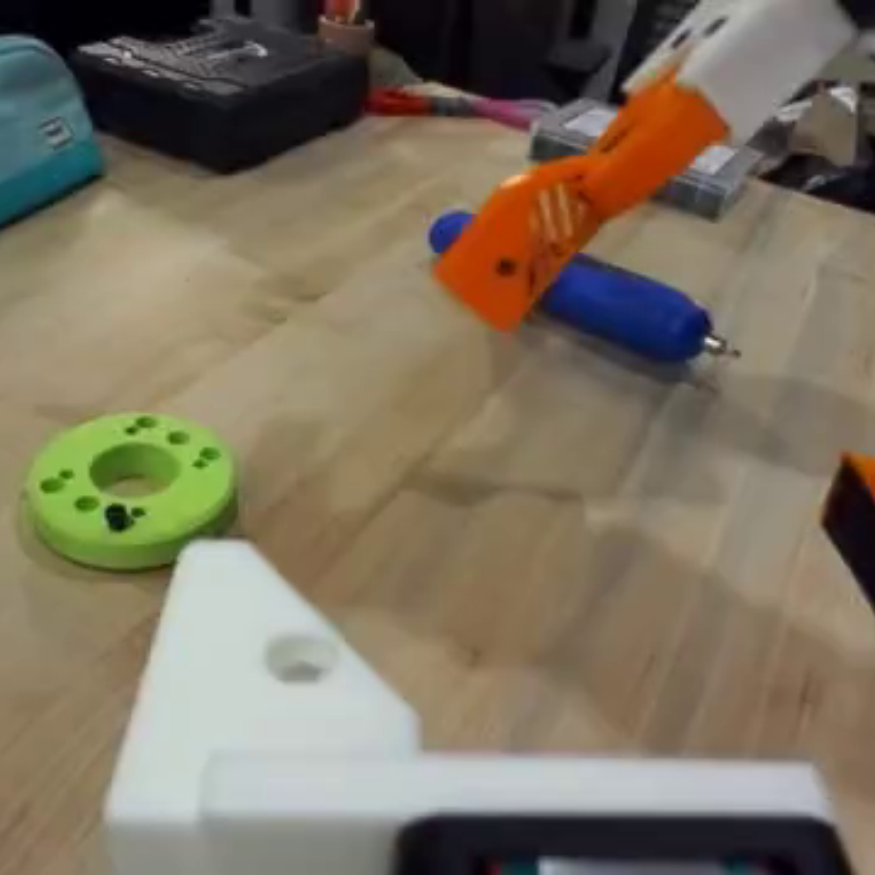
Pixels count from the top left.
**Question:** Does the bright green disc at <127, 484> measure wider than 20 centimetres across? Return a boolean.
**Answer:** false

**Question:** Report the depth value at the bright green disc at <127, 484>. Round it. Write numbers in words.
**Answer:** forty-one centimetres

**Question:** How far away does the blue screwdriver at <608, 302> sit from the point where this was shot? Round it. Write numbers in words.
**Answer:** fifty-five centimetres

